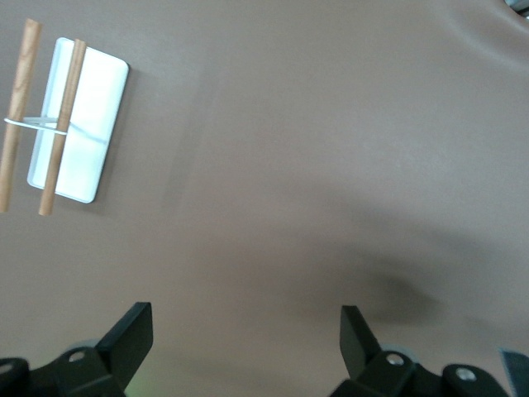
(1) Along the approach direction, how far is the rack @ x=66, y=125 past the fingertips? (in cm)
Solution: Around 26.7 cm.
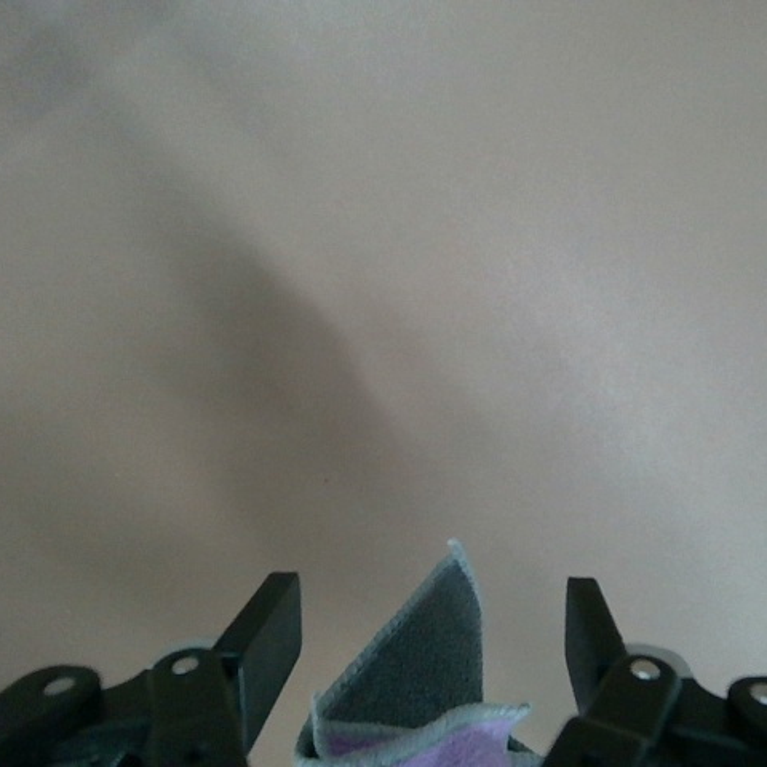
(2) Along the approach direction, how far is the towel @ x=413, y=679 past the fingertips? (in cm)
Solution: Around 1.9 cm.
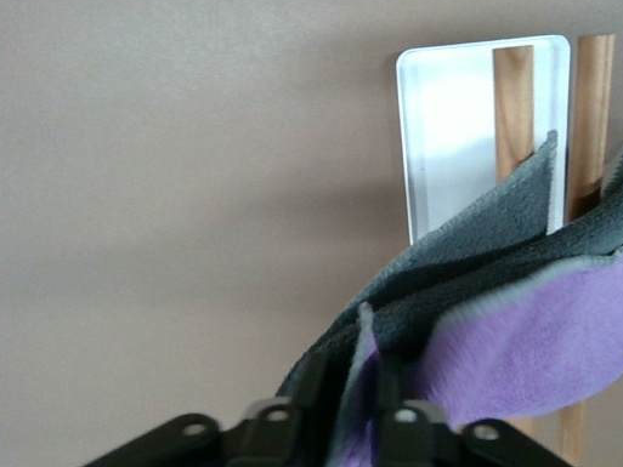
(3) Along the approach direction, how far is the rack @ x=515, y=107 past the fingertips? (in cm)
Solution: Around 2.2 cm.
